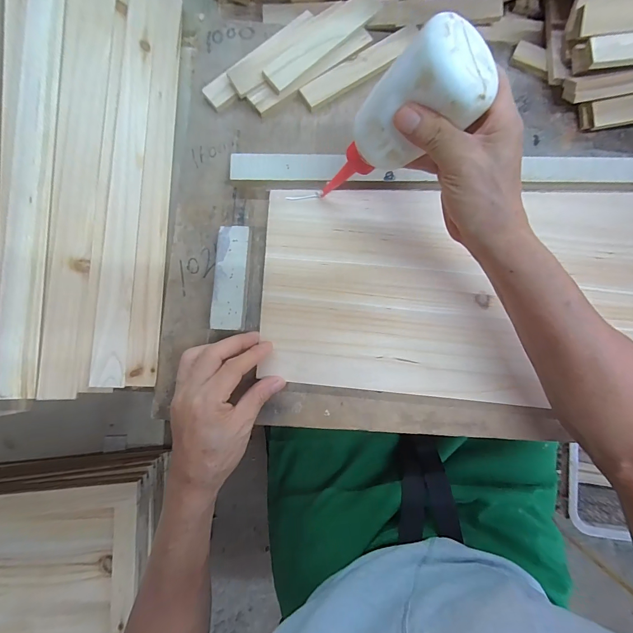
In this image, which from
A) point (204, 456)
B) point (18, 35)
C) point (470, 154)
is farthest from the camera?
point (18, 35)

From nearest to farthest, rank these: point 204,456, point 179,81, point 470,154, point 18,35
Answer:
point 470,154
point 204,456
point 18,35
point 179,81

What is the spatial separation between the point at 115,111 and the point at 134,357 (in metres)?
0.252

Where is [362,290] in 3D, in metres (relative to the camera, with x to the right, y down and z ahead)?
(0.048, -0.027, 0.338)

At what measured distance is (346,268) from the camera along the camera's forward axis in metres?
0.340

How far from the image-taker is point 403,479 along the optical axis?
0.381m

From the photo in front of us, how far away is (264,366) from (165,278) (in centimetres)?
13.9

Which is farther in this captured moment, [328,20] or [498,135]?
[328,20]

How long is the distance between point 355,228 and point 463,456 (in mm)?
297

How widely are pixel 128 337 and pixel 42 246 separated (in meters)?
0.105

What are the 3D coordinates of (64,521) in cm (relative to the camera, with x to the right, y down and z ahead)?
(-31.6, 25.7, 43.6)

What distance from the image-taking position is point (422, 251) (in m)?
0.342

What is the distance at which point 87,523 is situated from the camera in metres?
0.432

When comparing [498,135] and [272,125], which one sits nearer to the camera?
[498,135]

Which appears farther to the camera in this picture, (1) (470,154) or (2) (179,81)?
(2) (179,81)

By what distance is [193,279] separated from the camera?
1.152 feet

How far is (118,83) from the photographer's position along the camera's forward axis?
350 millimetres

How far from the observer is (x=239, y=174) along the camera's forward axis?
0.348 metres

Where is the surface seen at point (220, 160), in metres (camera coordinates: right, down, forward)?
(-0.104, -0.170, 0.365)

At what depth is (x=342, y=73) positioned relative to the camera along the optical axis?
0.370m

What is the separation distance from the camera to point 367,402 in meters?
0.336

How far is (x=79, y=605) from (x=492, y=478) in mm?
537

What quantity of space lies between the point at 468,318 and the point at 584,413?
124 mm
